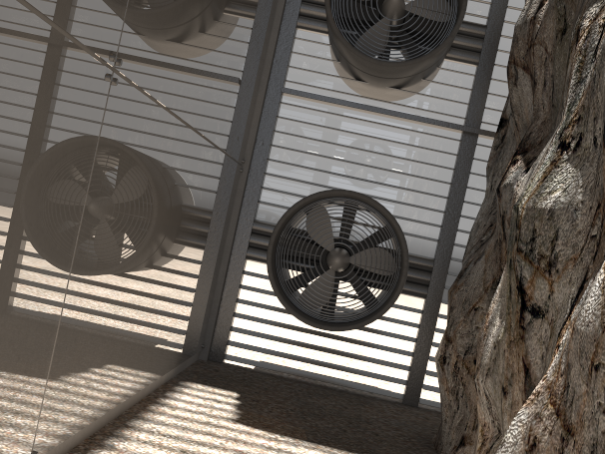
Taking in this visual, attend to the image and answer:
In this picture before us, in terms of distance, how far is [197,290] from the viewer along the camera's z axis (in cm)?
987

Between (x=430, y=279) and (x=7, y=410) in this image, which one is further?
(x=430, y=279)

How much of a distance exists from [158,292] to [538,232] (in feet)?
11.9

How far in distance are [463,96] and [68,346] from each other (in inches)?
287

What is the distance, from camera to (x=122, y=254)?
633 centimetres

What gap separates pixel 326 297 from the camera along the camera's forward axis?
10501 millimetres

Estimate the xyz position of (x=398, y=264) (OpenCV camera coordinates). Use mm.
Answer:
(1122, 443, 10288)

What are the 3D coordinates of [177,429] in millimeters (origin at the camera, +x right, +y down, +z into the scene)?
(-1053, 1704, 7397)

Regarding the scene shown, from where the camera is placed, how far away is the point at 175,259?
8268 mm

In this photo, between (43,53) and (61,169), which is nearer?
(43,53)

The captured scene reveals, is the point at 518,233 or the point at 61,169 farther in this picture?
the point at 518,233

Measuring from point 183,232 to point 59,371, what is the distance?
308 cm

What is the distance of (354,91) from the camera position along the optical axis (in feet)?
37.7

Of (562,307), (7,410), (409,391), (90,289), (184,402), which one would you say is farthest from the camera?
(409,391)

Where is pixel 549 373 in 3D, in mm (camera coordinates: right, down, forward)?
(1370, 814, 4867)

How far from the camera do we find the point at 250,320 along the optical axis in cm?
1149

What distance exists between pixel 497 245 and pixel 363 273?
3417mm

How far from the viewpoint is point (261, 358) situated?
11.5 meters

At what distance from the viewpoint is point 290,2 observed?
450 inches

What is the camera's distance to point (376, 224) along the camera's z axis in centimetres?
1143

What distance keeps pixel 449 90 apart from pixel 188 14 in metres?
5.41

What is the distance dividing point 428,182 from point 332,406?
3235mm

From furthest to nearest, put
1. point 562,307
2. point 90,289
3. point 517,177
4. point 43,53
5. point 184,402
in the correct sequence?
point 184,402
point 517,177
point 90,289
point 562,307
point 43,53
